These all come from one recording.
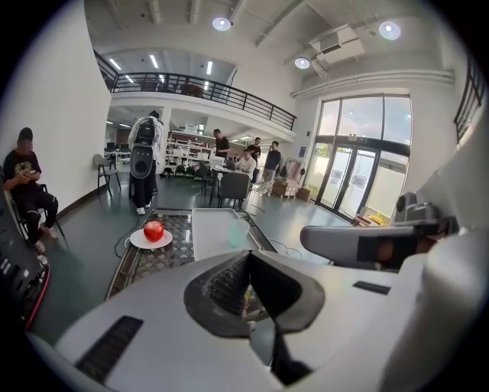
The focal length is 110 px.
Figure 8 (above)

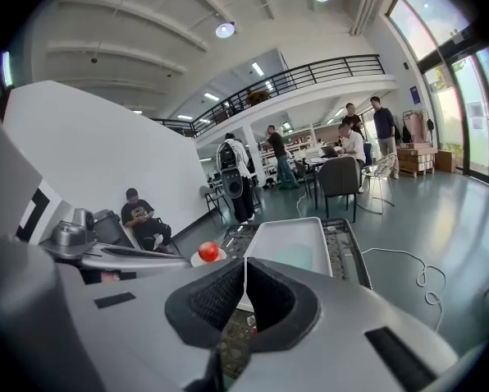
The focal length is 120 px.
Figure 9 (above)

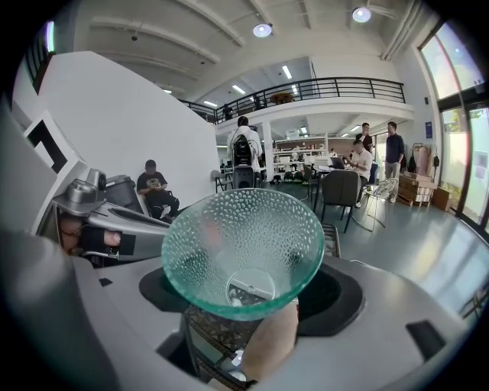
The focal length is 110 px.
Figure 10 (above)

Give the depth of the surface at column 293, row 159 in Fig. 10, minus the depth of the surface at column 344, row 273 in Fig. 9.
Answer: 3.57 meters
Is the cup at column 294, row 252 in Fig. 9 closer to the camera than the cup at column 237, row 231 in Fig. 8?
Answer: Yes
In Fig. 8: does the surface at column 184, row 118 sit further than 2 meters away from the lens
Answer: Yes
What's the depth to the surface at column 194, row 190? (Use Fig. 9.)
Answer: 2.79 meters
